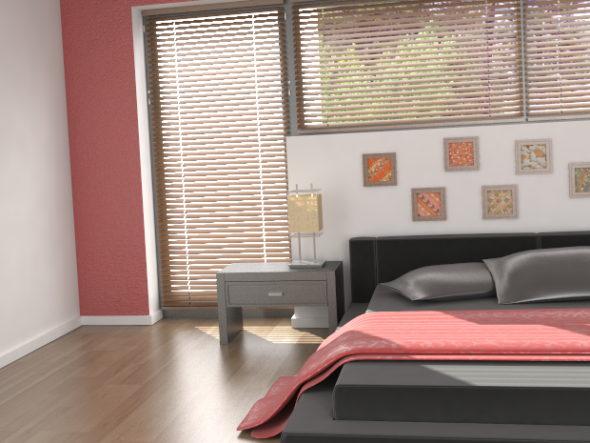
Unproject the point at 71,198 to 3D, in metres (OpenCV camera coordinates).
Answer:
(-1.50, -0.15, 5.61)

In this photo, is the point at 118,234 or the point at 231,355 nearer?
the point at 231,355

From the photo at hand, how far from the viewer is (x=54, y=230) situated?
5347 millimetres

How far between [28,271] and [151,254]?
3.10 feet

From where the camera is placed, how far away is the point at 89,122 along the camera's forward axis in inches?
218

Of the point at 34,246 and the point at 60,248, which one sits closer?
the point at 34,246

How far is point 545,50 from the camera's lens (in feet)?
17.0

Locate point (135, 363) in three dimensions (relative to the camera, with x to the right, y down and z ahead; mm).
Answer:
(-875, 777, 4608)

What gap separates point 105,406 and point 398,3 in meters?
3.07

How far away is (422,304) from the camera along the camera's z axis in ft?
14.2

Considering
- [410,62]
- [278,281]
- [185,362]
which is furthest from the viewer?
[410,62]

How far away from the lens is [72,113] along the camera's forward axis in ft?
18.3

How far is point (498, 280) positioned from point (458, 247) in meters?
0.57

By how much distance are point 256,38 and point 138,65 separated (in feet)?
2.64

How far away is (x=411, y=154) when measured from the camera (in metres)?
5.12

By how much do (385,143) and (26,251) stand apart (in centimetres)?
226

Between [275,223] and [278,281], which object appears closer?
[278,281]

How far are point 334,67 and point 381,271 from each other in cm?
140

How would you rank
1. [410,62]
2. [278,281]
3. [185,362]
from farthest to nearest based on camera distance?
[410,62]
[278,281]
[185,362]

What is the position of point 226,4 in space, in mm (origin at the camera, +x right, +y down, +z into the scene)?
(-446, -1422, 5477)

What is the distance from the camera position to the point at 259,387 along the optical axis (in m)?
4.07

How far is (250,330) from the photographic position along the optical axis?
5.32 m

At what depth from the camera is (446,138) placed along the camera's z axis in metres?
5.07
